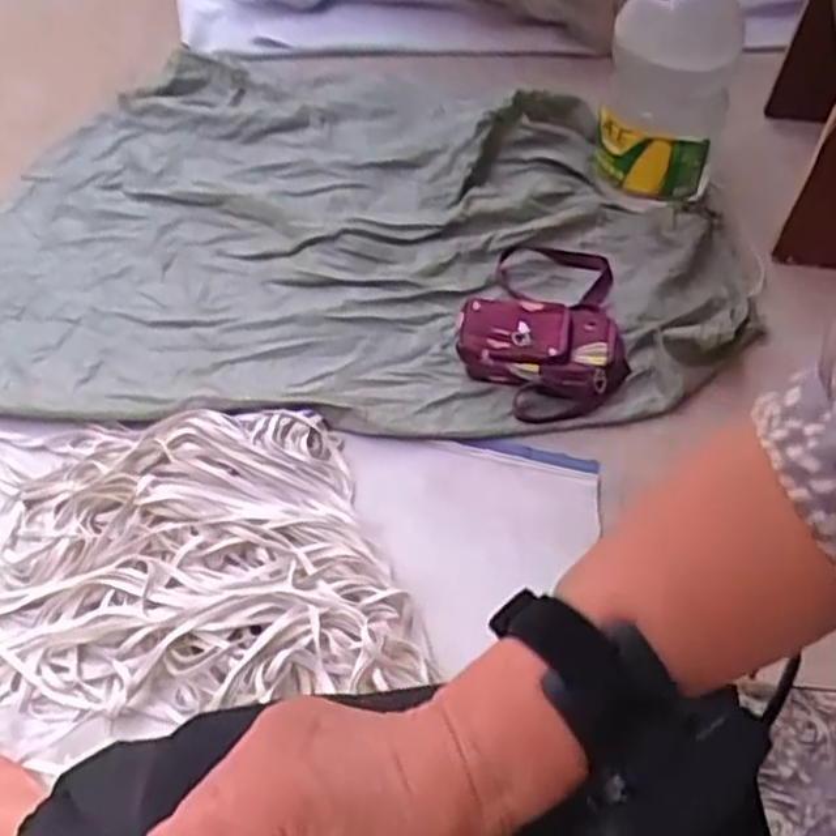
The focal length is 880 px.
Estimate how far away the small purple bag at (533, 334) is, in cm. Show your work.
Edges: (540, 245), (540, 424)
True size ≈ 22.2 cm
Apparent size = 424 − 245 = 179 px
Depth = focal length × true size ÷ apparent size = 880 × 22.2 ÷ 179 = 109.1 cm
